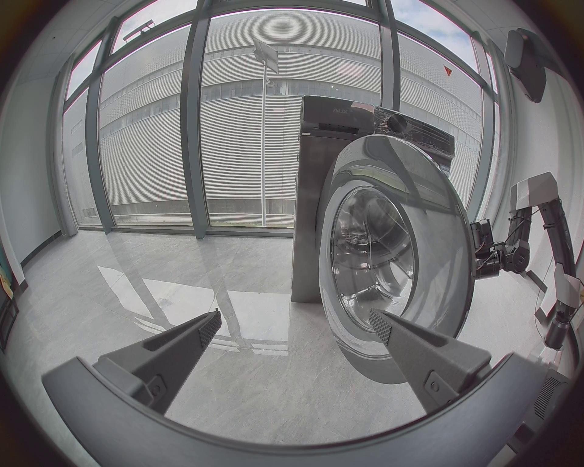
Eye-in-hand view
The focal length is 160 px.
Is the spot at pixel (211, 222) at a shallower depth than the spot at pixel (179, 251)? no
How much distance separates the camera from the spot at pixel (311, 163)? approx. 0.455 metres
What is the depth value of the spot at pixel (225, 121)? approx. 1.002 metres
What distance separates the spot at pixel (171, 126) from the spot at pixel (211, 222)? approx. 0.924 metres
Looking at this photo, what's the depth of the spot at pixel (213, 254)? approx. 1.092 metres
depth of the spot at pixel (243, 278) approx. 0.894 metres
